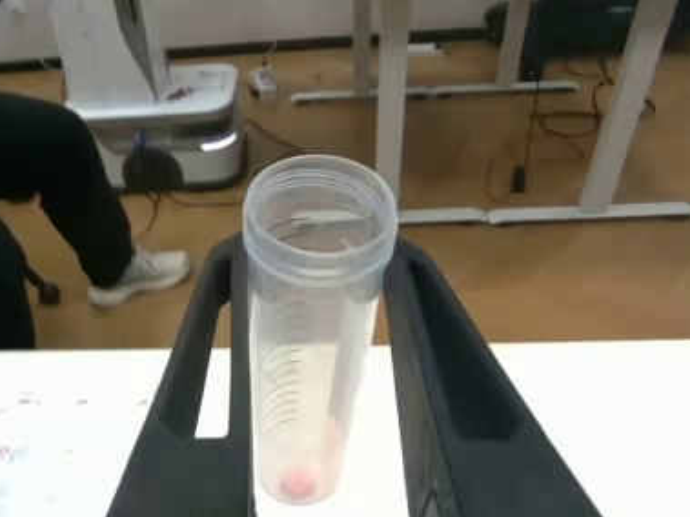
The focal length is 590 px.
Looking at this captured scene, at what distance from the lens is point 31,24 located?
2.943 meters

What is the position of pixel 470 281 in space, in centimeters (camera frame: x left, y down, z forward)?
(-32.5, 6.2, 160.6)

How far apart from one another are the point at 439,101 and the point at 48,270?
1696 mm

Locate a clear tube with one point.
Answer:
(314, 326)

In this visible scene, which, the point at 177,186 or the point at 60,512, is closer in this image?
the point at 60,512

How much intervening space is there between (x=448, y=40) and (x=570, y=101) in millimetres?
873

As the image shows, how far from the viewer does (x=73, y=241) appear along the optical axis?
135.3 cm

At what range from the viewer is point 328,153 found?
2.190 m

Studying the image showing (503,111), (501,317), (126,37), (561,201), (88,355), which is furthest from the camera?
(503,111)

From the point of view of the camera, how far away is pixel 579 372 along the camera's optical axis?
1.335 feet

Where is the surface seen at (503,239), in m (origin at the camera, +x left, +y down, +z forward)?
(-0.445, -0.053, 1.757)

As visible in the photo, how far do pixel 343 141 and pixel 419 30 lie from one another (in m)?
1.193

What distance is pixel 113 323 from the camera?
1.448 metres

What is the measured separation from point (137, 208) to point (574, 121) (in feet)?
5.397

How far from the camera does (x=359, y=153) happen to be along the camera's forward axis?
2.186 meters

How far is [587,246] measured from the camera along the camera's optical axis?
172.4 centimetres

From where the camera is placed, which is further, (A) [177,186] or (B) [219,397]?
(A) [177,186]

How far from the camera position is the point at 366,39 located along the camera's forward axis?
2.433 meters
